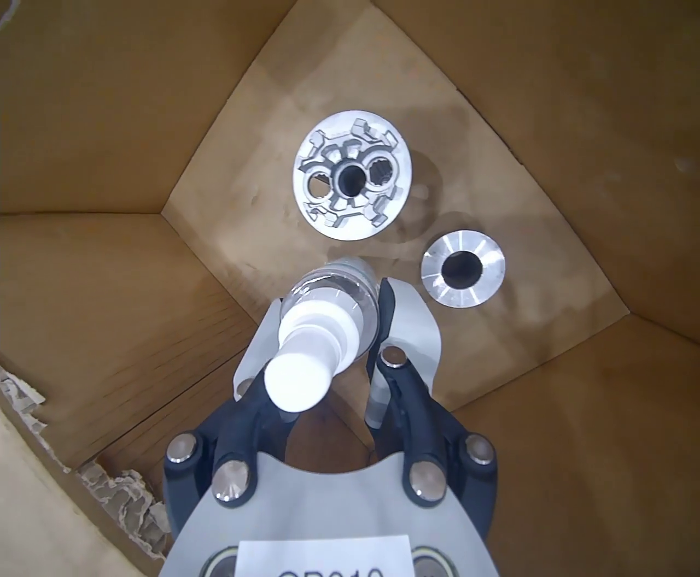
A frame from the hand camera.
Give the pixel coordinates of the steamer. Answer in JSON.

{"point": null}

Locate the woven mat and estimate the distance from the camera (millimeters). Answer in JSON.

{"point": null, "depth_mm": null}

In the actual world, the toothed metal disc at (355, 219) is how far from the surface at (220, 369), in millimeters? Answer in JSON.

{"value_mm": 137}

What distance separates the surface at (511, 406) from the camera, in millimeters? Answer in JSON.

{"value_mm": 169}

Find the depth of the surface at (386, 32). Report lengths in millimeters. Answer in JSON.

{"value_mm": 147}

